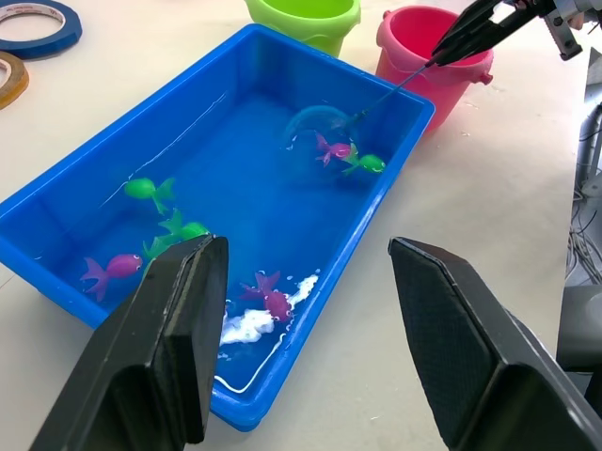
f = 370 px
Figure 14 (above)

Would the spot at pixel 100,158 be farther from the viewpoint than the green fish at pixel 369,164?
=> No
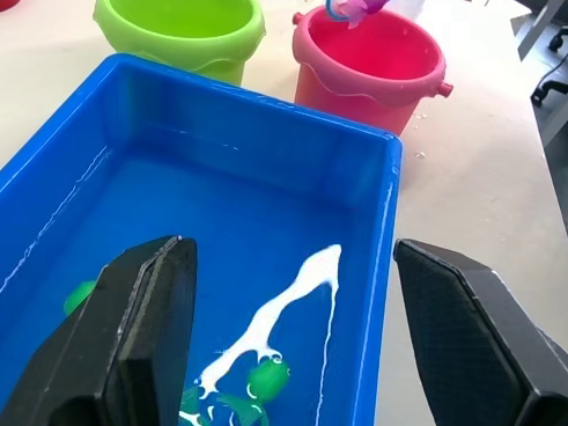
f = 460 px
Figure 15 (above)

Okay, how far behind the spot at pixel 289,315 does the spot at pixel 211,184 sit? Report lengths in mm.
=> 57
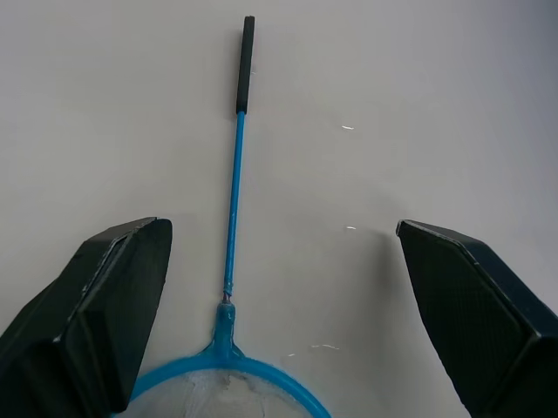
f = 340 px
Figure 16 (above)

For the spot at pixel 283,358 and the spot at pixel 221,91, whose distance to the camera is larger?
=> spot at pixel 221,91
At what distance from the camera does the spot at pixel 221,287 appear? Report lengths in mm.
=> 103
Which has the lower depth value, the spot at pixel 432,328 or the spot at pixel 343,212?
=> spot at pixel 432,328
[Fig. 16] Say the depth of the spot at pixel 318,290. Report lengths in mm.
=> 105
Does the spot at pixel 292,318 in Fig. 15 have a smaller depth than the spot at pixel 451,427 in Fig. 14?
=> No
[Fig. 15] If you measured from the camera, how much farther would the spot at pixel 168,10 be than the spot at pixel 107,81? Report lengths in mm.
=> 82
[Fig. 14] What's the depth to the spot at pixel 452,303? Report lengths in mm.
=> 66
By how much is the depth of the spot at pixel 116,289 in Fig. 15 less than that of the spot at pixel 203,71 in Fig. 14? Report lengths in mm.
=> 233
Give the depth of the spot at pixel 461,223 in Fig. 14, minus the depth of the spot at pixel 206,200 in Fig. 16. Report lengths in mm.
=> 239
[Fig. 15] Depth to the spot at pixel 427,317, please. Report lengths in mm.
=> 81
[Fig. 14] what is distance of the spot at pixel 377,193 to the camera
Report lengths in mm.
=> 247
